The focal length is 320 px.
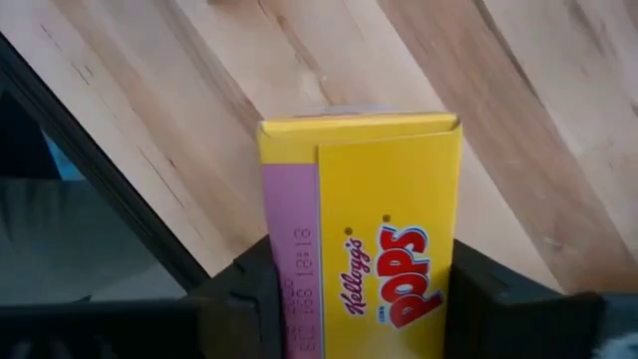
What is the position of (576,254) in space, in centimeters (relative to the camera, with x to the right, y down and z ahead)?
(15.7, 4.7, 20.0)

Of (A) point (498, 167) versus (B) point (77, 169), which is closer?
(A) point (498, 167)

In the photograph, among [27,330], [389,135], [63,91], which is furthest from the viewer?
[63,91]

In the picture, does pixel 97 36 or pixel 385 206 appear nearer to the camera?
pixel 385 206

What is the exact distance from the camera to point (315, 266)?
7.1 centimetres

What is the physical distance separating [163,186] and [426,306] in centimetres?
18.3

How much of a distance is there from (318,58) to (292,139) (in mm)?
130

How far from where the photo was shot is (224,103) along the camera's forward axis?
0.190m

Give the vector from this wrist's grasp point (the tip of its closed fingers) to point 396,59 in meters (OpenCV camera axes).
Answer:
(0.029, -0.085, 0.069)

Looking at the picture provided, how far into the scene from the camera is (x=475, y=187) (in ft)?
0.634

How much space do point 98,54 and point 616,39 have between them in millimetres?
287

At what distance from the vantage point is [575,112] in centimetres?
17.9

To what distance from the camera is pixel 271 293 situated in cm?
7.1

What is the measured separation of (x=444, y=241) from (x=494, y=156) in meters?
0.140

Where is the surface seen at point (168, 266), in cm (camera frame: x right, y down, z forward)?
(-10.7, 6.0, 22.1)

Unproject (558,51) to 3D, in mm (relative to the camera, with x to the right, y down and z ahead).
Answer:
(126, -69, 172)

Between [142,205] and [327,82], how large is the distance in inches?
5.63

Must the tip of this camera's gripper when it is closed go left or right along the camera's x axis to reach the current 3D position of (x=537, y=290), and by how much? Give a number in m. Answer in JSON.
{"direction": "right", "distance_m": 0.031}

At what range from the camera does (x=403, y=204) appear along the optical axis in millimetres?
68

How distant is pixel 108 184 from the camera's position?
20.7cm

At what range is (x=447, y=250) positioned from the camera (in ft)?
0.236

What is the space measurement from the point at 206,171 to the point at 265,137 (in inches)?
5.88

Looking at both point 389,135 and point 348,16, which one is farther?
point 348,16

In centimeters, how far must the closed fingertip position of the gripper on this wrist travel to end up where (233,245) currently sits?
12.8

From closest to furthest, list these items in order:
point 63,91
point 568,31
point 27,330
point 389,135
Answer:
point 27,330, point 389,135, point 568,31, point 63,91

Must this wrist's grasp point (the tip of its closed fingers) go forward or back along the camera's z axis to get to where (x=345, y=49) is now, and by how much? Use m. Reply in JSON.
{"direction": "forward", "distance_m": 0.069}

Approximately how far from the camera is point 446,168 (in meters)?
0.066
